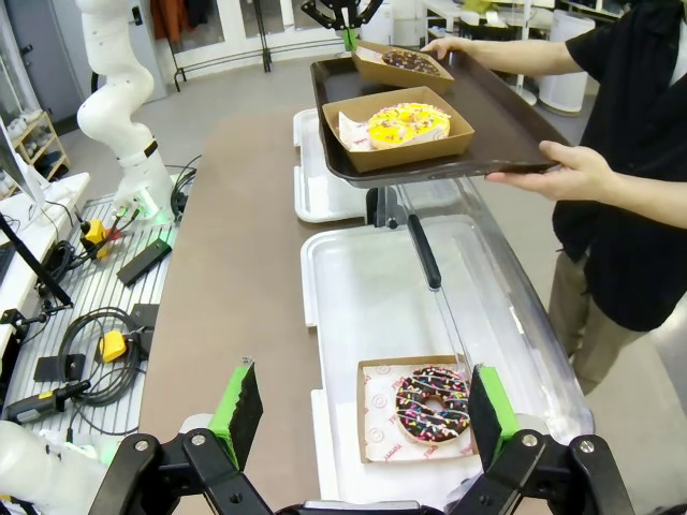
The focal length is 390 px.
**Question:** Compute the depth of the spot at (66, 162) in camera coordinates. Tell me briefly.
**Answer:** The spot at (66, 162) sits 285.0 cm from the camera.

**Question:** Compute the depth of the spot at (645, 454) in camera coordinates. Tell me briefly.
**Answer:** The spot at (645, 454) sits 104.4 cm from the camera.

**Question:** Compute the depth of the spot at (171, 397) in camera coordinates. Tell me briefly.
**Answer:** The spot at (171, 397) sits 49.0 cm from the camera.

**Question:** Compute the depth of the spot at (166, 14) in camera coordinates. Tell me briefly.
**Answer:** The spot at (166, 14) sits 305.8 cm from the camera.

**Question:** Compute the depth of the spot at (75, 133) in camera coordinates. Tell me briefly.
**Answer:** The spot at (75, 133) sits 351.9 cm from the camera.

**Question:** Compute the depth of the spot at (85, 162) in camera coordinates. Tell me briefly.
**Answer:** The spot at (85, 162) sits 293.4 cm from the camera.

